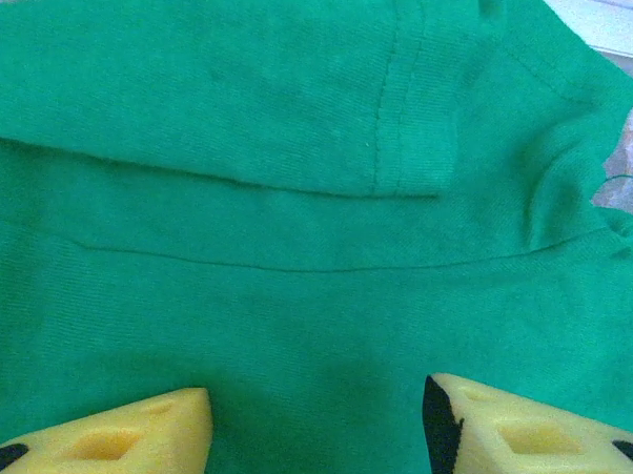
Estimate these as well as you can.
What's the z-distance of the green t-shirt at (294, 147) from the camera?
The depth is 10.0 cm.
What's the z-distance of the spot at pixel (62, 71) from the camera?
The depth is 9.0 cm.
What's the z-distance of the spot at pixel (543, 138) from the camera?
The depth is 12.2 cm.
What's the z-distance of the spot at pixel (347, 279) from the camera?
The depth is 10.5 cm.
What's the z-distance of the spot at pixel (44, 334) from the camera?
The depth is 8.7 cm.
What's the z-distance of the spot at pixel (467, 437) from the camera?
The depth is 6.8 cm.
